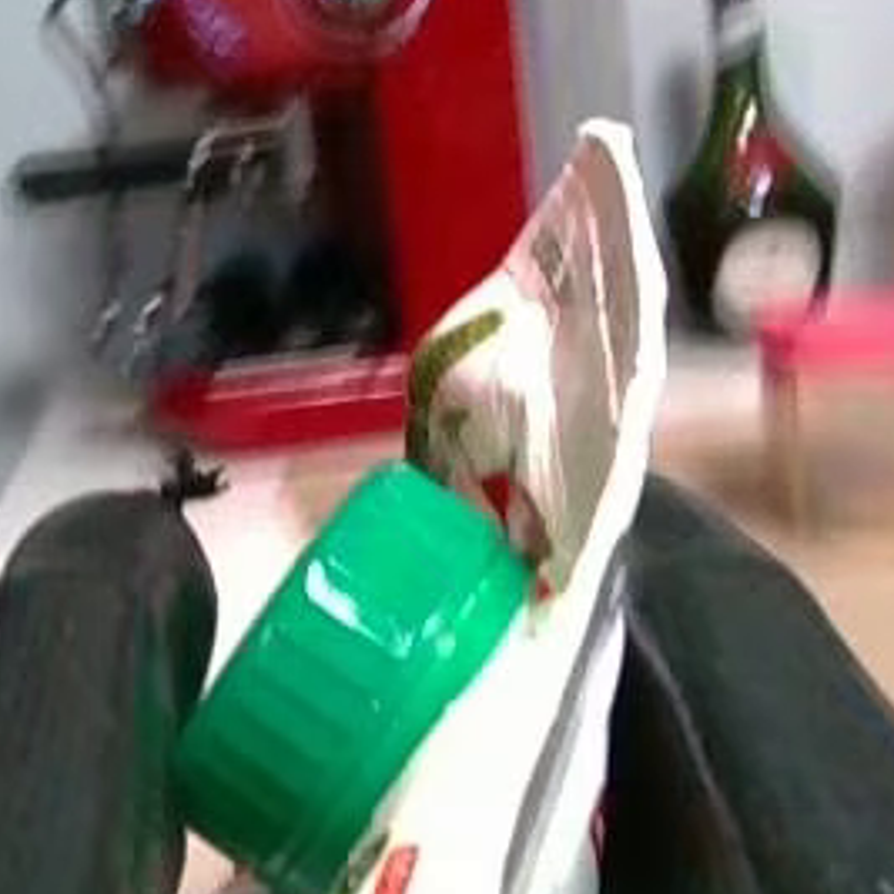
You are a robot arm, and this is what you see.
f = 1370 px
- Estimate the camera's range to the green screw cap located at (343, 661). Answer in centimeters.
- about 7.8 centimeters
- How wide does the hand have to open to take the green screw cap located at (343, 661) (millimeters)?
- about 12 millimeters
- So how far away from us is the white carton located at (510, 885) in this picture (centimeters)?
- about 6.7 centimeters
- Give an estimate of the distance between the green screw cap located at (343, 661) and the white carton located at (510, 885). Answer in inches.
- about 0.6 inches
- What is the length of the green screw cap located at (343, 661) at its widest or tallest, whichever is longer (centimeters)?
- about 2.5 centimeters
